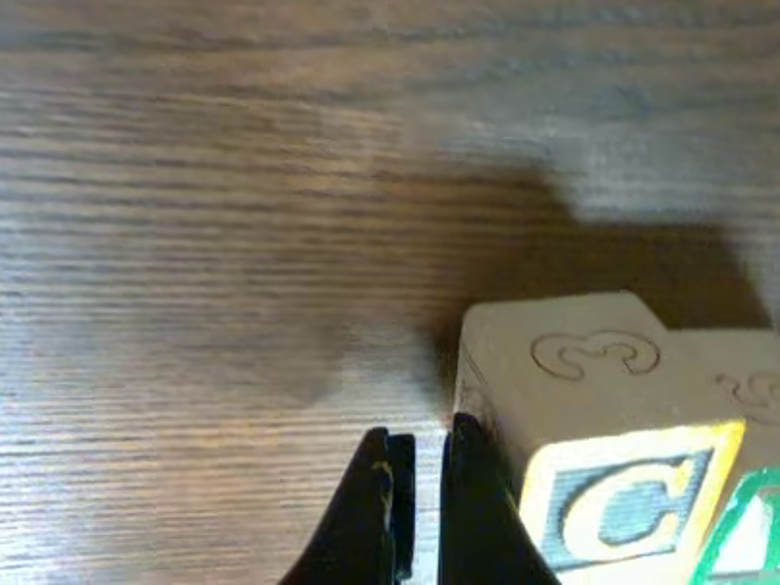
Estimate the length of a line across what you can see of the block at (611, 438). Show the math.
Real size ≈ 3.2 cm
Edge pixels: (495, 438), (740, 438)
Size in pixels = 740 - 495 = 245 px
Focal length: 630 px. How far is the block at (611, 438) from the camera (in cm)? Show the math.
Depth = focal length · real size / size in pixels = 630 · 3.2 / 245 = 8.2 cm
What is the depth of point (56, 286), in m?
0.09
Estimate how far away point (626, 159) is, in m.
0.09
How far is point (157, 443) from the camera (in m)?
0.10
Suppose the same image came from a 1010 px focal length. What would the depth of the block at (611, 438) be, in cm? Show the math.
Depth = focal length · real size / size in pixels = 1010 · 3.2 / 245 = 13.2 cm
